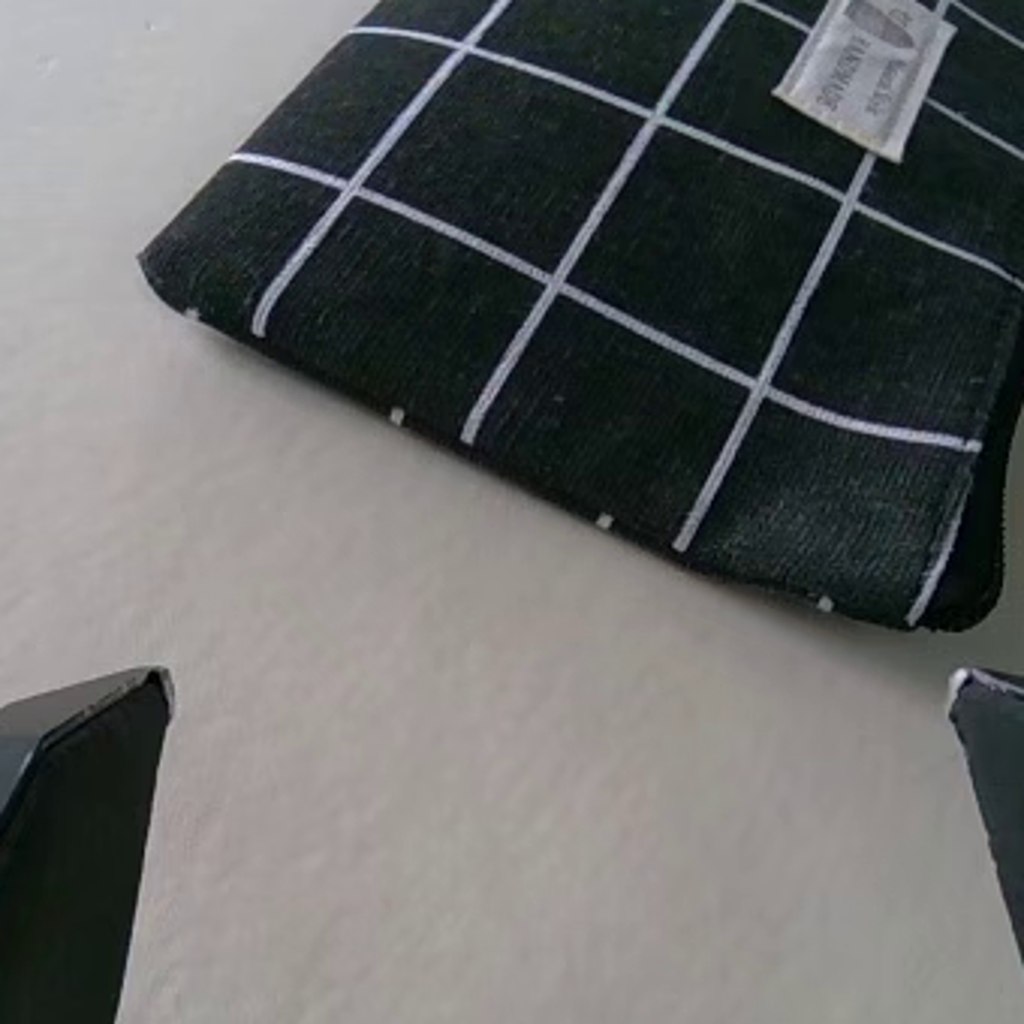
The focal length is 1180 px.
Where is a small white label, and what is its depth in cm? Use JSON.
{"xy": [868, 64], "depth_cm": 23.1}
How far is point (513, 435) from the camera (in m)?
0.181
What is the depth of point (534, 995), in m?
0.146
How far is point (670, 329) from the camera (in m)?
0.190
